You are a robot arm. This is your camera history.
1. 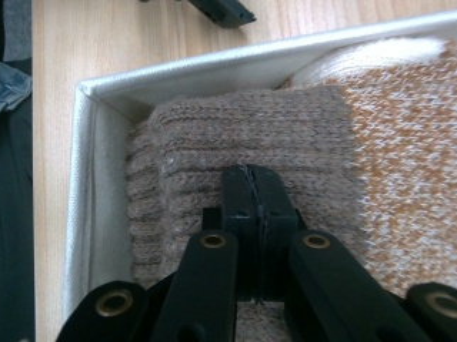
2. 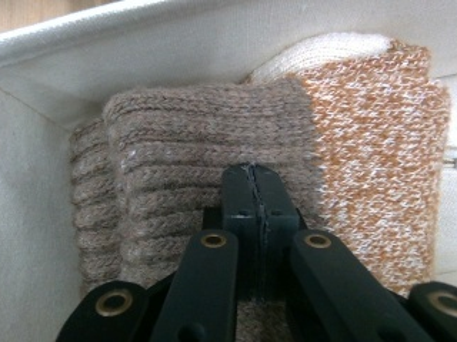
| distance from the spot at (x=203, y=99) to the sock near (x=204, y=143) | 0.6 inches. |
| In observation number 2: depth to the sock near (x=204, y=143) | 4.0 inches. |
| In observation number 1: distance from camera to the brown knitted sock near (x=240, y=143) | 4.4 inches. |
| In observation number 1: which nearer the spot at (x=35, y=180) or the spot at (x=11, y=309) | The spot at (x=35, y=180). |
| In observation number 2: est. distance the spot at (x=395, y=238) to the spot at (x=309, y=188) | 1.3 inches. |
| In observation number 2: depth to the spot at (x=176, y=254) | 3.7 inches. |
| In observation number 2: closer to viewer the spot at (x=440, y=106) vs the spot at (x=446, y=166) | The spot at (x=440, y=106). |
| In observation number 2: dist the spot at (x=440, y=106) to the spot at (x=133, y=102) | 4.3 inches. |
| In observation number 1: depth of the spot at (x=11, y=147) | 11.0 inches. |
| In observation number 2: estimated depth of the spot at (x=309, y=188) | 4.0 inches. |
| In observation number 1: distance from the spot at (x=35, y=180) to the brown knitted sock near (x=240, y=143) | 7.1 inches. |
